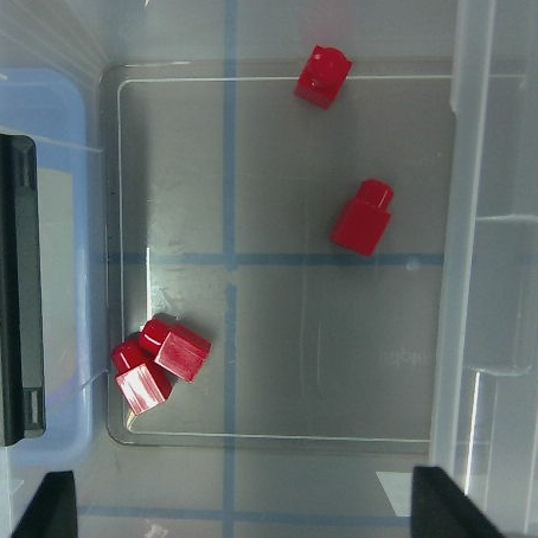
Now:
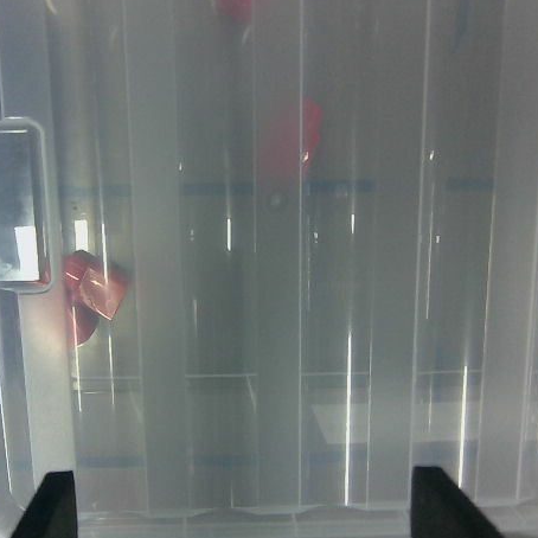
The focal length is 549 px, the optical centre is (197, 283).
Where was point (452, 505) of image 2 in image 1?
on the gripper
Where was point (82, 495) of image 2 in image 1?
out of view
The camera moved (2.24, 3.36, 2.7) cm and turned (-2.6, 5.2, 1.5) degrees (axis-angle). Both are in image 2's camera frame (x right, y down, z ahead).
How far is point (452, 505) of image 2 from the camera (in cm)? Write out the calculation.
Match in image 1: it moves with the camera, so can't triangulate
Depth ≈ 12.4 cm
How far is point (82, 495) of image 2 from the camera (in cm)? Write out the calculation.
Match in image 1: out of view, so can't triangulate
Depth ≈ 29.8 cm
